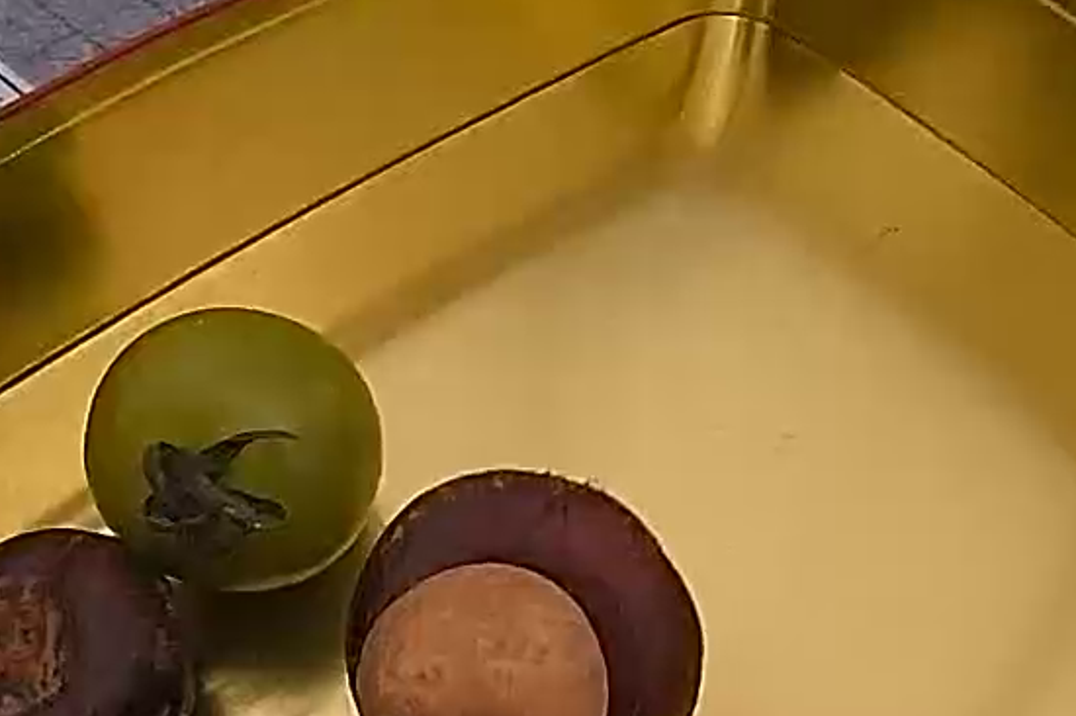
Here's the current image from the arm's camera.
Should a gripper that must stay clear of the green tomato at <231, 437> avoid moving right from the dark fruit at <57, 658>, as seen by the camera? Yes
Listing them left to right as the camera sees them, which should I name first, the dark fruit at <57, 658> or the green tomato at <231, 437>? The dark fruit
